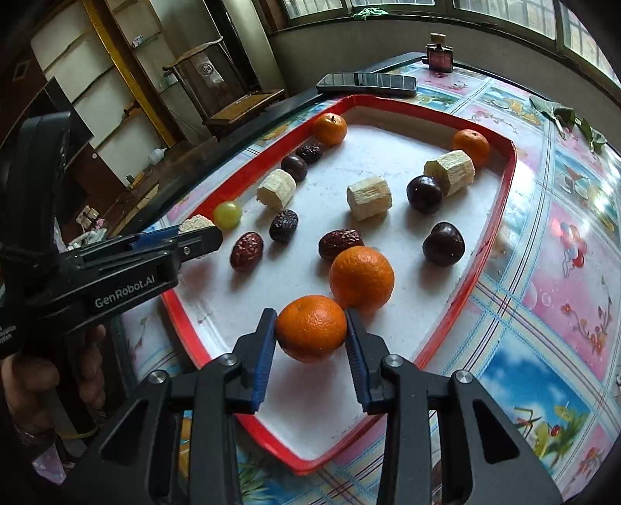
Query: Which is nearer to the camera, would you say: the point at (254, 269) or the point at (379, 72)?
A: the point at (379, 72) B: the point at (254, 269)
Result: B
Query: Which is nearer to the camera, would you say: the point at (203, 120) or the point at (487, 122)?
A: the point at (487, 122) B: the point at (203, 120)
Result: A
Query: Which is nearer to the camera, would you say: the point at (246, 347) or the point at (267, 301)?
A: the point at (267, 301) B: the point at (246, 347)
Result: B
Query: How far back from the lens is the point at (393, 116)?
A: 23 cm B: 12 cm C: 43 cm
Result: A
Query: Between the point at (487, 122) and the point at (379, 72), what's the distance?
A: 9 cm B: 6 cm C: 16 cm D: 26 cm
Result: D
